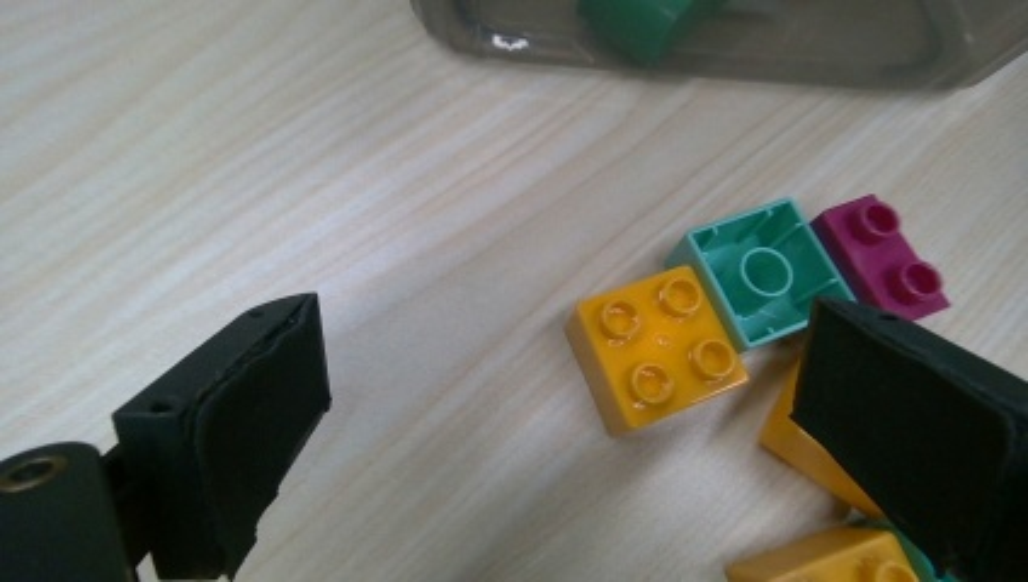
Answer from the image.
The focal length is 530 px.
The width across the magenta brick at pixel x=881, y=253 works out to 1.7 centimetres.
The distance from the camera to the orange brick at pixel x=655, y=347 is 12.3 centimetres.
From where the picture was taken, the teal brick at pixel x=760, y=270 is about 13.3 centimetres away.
